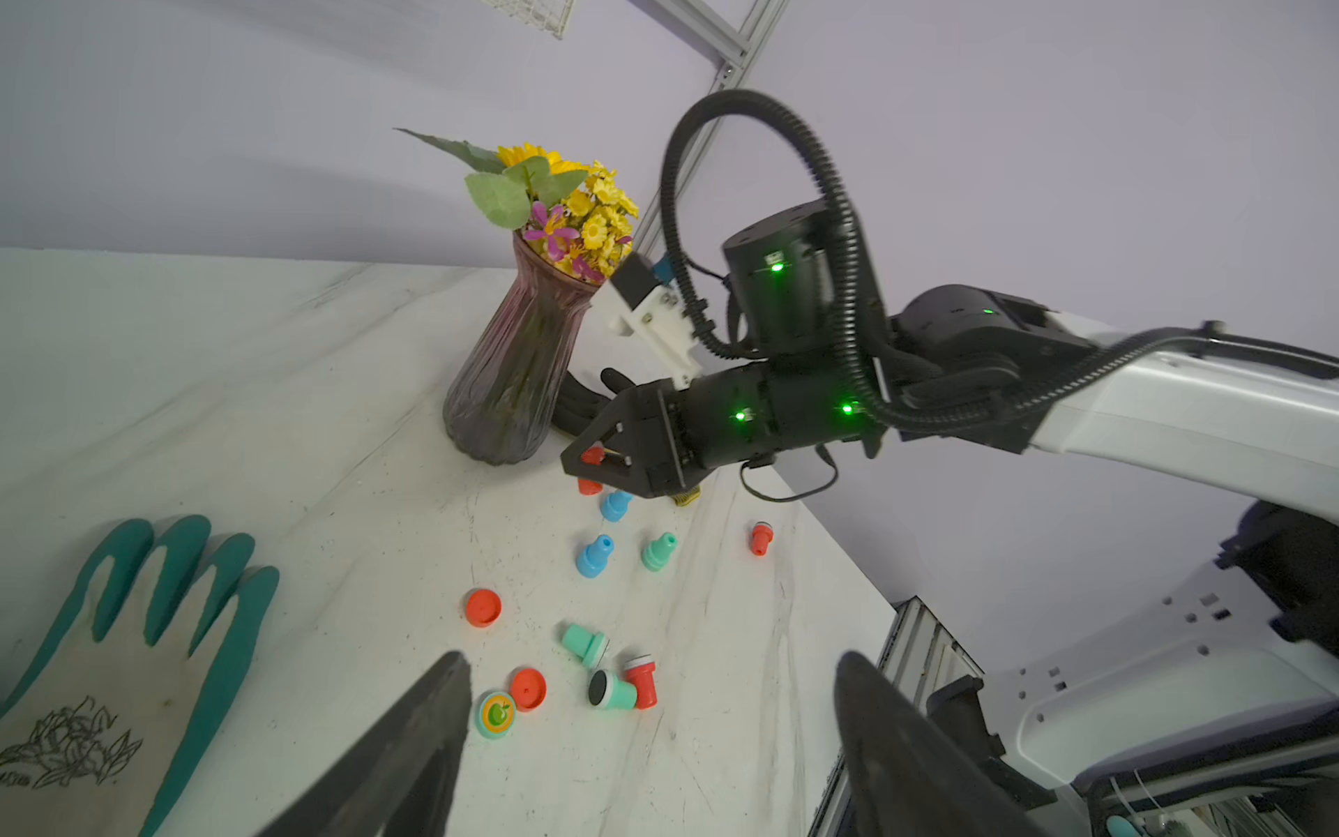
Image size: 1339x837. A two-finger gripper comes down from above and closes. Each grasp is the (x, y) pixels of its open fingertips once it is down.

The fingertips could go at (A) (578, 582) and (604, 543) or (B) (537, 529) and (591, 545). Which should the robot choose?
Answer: A

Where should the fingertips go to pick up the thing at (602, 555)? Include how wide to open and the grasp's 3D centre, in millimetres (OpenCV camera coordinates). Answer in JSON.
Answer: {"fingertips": [[565, 553], [617, 568]], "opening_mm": 55, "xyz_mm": [-64, 132, 446]}

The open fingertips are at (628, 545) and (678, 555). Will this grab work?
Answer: Yes

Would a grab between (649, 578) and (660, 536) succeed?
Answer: Yes

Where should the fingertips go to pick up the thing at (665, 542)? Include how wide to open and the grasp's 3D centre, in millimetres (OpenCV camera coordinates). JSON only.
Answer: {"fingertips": [[640, 539], [669, 575]], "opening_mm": 46, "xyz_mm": [-4, 141, 490]}

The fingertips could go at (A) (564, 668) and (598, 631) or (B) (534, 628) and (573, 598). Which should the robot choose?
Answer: A

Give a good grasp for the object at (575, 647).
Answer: [[561, 683], [605, 623]]

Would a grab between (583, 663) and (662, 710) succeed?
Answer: No

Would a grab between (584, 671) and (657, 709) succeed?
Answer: No

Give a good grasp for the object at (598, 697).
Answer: [[570, 696], [663, 685]]

